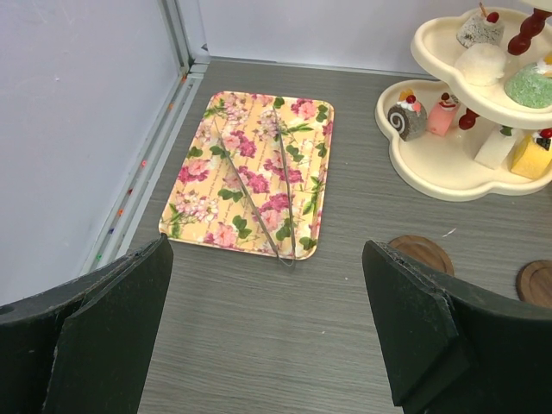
- Seen from the camera, which is farther off, the spot at (130, 364) or the spot at (124, 153)?
- The spot at (124, 153) lies farther out.
- Give me the range from the camera to the spot at (121, 111). No need to be exact.
- Its depth is about 53 centimeters.
- Compute the norm of the vector from the spot at (461, 290) to the spot at (121, 111). No need to be exact.
- The distance is about 55 centimeters.
- whats closer to the camera the spot at (236, 354) or the spot at (86, 391)
- The spot at (86, 391) sits closer.
- From the camera's point of view, which is nearer: the spot at (184, 116) or the spot at (461, 290)?
- That's the spot at (461, 290).
- what's the real distance the spot at (184, 116) to the spot at (124, 153)
No need to be exact.
- ~12 centimeters
- What distance is there between the spot at (86, 391) and the spot at (236, 354)? No need to be exact.
- 32 centimeters
